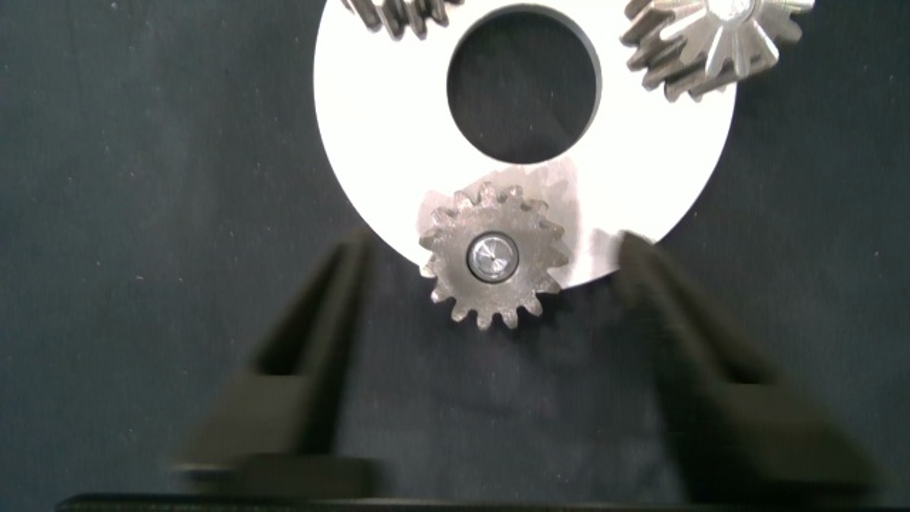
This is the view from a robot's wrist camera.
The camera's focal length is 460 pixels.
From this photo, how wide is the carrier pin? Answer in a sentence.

The real-world width of the carrier pin is close to 0.014 m.

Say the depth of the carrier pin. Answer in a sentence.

The camera is separated from the carrier pin by 0.126 m.

